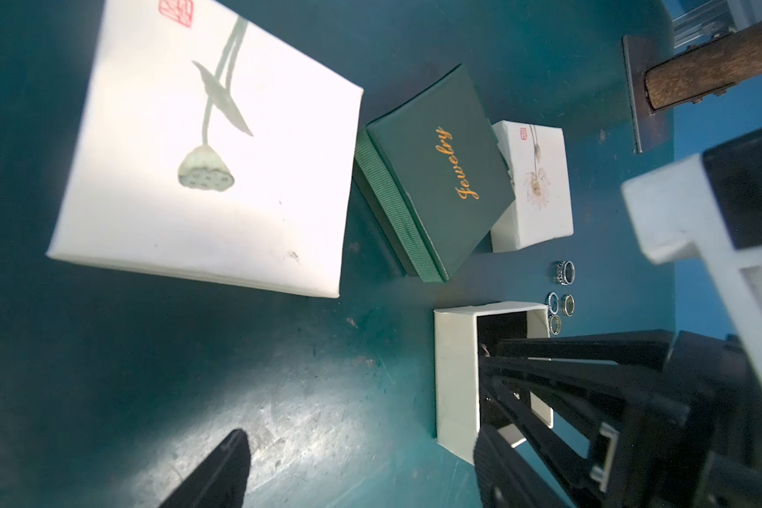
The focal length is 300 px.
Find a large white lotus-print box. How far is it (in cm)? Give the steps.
Position in the image: (218, 160)
Edge pixels: (192, 278), (229, 9)
Size in the image = √((229 − 192)² + (278 − 9)²) = 272 px
Real size ≈ 8.6 cm
Distance = focal length × real size ÷ size in the image = 300 × 8.6 ÷ 272 = 9.5 cm
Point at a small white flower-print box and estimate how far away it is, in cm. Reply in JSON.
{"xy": [535, 192], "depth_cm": 22.5}
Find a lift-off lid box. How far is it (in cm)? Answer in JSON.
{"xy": [454, 367], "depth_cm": 18.4}
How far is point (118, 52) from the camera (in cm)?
8.5
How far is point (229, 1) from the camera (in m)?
0.135
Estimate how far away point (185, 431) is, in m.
0.123
